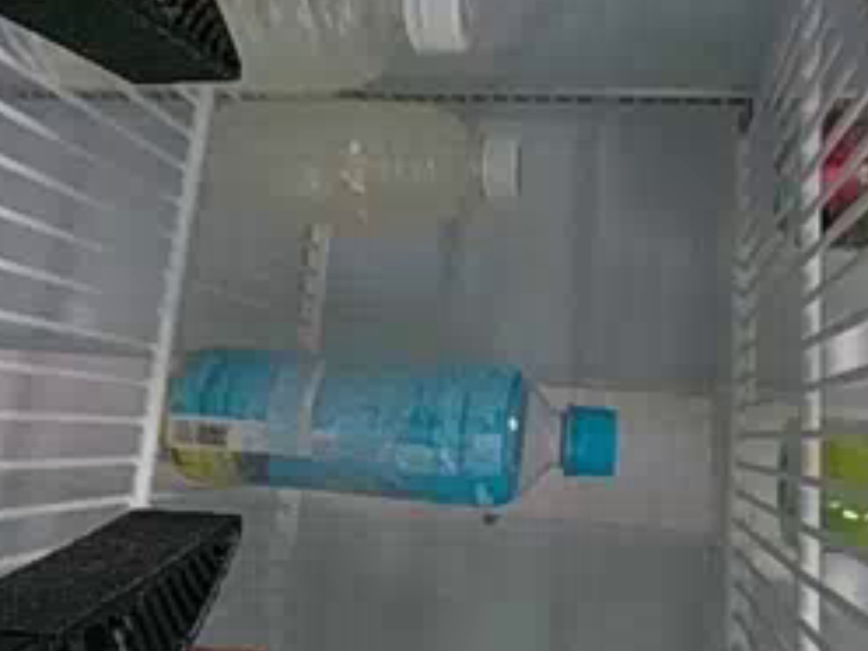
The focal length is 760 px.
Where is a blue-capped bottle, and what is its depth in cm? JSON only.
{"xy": [449, 432], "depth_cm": 31.7}
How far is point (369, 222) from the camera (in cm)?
38.1
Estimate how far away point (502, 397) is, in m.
0.325
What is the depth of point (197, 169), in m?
0.358
